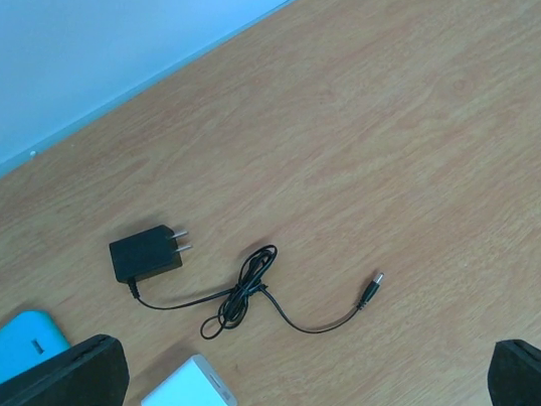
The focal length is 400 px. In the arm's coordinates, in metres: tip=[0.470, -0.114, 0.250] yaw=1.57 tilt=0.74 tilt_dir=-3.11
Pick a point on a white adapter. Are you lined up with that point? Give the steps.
White adapter: at (191, 401)
Spot straight below the gripper: (318, 344)
Offset right in the picture ≈ -0.094 m
Offset up in the picture ≈ -0.041 m
Picture right, in the arm's axes = (cos(yaw), sin(yaw)) = (cos(1.57), sin(1.57)) = (0.001, 1.000)
Picture up, in the arm's axes = (-sin(yaw), cos(yaw)) = (-1.000, 0.001)
Move = offset right * picture right + offset up * picture up = -0.094 * (0.001, 1.000) + (-0.041) * (-1.000, 0.001) = (0.041, -0.094) m
Goal = tip + move = (0.470, -0.114) + (0.041, -0.094) = (0.511, -0.208) m
Length of the move = sqrt(0.041^2 + (-0.094)^2) = 0.103 m
Lined up (within 0.02 m)? 0.103 >= 0.02, so no
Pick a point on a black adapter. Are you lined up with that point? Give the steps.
Black adapter: at (149, 253)
Spot straight below the gripper: (318, 344)
Offset right in the picture ≈ -0.139 m
Offset up in the picture ≈ 0.070 m
Picture right, in the arm's axes = (cos(yaw), sin(yaw)) = (cos(1.57), sin(1.57)) = (0.001, 1.000)
Picture up, in the arm's axes = (-sin(yaw), cos(yaw)) = (-1.000, 0.001)
Move = offset right * picture right + offset up * picture up = -0.139 * (0.001, 1.000) + 0.070 * (-1.000, 0.001) = (-0.070, -0.139) m
Goal = tip + move = (0.470, -0.114) + (-0.070, -0.139) = (0.400, -0.253) m
Length of the move = sqrt((-0.070)^2 + (-0.139)^2) = 0.156 m
Lined up (within 0.02 m)? 0.156 >= 0.02, so no
